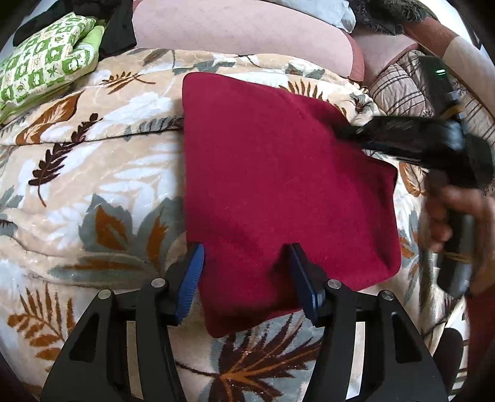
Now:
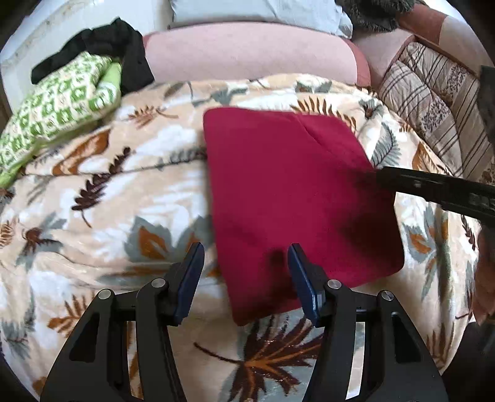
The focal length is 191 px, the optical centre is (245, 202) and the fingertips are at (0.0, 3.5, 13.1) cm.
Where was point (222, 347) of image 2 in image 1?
[193, 359]
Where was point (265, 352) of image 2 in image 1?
[243, 364]
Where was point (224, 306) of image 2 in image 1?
[196, 310]
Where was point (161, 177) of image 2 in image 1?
[127, 148]
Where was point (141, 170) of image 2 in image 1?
[106, 140]
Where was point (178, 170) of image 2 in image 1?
[146, 141]
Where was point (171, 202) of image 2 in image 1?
[135, 179]
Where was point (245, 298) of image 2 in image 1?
[227, 300]
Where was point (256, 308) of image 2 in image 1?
[240, 312]
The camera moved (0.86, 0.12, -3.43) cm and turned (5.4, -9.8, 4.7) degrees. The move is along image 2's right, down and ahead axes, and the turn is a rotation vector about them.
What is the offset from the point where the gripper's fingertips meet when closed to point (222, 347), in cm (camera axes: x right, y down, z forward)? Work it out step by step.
Match in image 1: (193, 359)
Lens distortion: too large to triangulate
Depth by eye ≈ 12.8 cm
Right of the camera ≈ -1.9 cm
Down from the camera ≈ 12.4 cm
From the fingertips = (right, down, depth) - fingertips = (-1.9, 12.4, 12.8) - (0.0, 3.5, 13.1) = (-1.9, 8.9, -0.3) cm
Between the fingers? no
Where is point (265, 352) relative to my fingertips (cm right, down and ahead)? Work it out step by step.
Match in image 1: (243, 364)
Lens distortion: too large to triangulate
Depth by eye ≈ 12.5 cm
Right of the camera ≈ 1.8 cm
Down from the camera ≈ 12.8 cm
From the fingertips = (right, down, depth) - fingertips = (1.8, 12.8, 12.5) - (0.0, 3.5, 13.1) = (1.8, 9.3, -0.6) cm
Between the fingers? no
